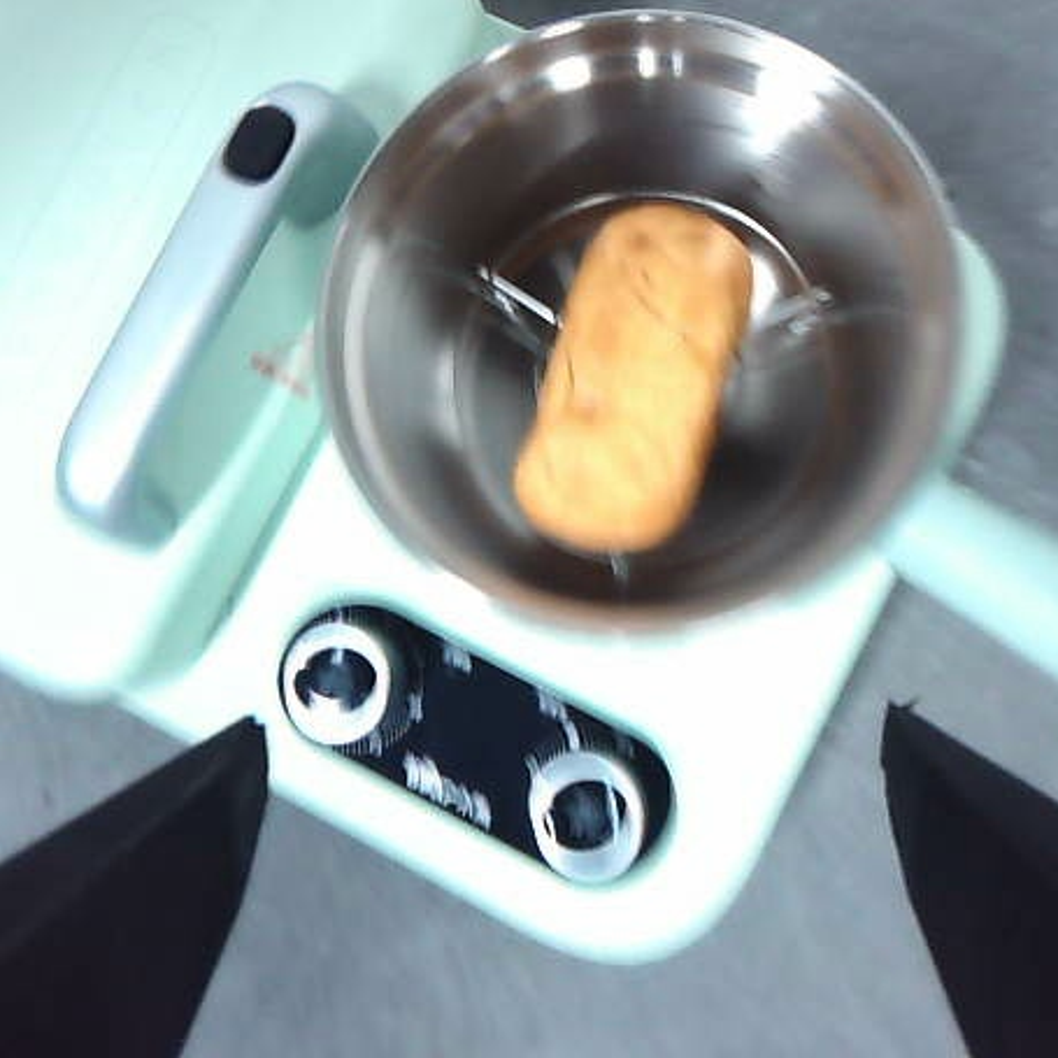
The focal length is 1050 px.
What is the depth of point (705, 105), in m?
0.250
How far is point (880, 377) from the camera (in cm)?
24.5
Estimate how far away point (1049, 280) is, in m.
0.379
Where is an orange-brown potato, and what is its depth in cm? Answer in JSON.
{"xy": [638, 375], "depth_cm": 25.0}
